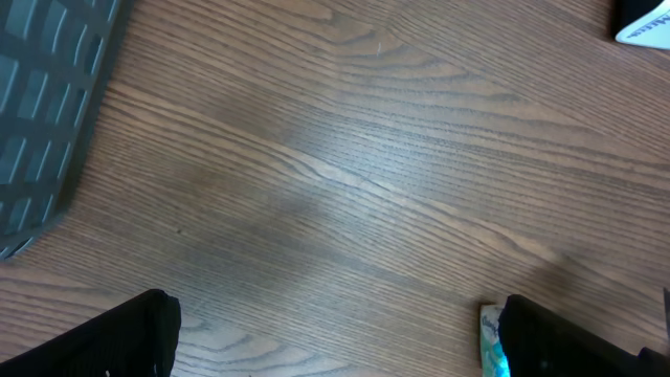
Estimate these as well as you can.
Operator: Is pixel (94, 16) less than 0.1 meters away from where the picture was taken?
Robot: No
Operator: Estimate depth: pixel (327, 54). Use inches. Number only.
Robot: 11.3
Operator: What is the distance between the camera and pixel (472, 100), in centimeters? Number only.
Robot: 30.7
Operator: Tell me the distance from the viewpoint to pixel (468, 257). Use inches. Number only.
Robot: 12.3
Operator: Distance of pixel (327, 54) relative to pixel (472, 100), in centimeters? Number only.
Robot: 13.7
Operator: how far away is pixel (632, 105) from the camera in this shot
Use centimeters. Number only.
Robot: 32.9
